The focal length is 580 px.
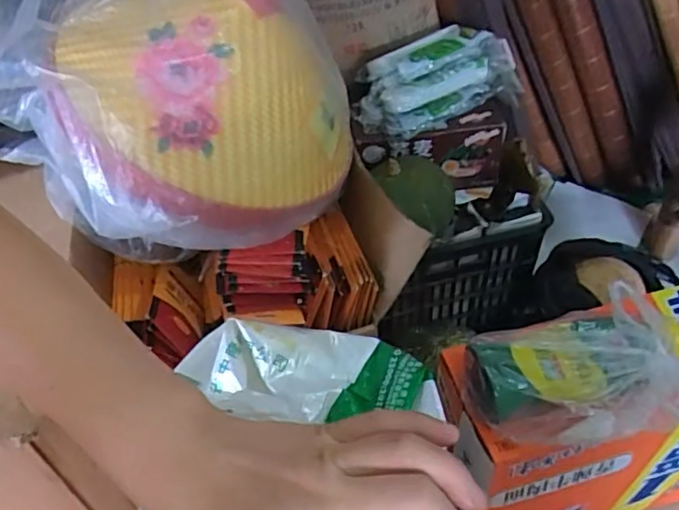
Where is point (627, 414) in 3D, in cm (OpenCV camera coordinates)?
(29.7, 16.4, 59.7)

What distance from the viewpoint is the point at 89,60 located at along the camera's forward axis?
0.69 meters

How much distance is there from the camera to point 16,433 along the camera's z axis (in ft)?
1.72

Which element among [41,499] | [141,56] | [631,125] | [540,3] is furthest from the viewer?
[631,125]

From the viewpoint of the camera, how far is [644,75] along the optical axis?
4.150 ft

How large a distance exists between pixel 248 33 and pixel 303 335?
1.189 feet

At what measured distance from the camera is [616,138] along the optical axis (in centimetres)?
138.5

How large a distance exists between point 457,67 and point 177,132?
0.52 metres

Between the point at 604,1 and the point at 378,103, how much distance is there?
1.831 feet

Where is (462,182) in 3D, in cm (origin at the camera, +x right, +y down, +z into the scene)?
(22.2, -13.1, 104.7)

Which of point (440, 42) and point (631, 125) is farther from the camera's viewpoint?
point (631, 125)

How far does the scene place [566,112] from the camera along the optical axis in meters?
1.37

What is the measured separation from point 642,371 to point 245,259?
472mm

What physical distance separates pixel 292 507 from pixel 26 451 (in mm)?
418

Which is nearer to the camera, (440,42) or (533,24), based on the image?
(440,42)

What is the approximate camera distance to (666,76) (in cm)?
126.2

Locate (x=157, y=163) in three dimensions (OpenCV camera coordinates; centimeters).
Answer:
(-20.6, -10.4, 65.6)

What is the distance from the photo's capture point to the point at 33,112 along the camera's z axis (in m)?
0.70

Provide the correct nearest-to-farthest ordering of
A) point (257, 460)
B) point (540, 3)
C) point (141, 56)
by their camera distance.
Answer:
point (257, 460) < point (141, 56) < point (540, 3)

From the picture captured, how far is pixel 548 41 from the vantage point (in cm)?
125.0

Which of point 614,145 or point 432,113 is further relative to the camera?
point 614,145

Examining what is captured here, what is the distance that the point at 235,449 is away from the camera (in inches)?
10.22

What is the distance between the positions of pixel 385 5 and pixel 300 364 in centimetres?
65.8
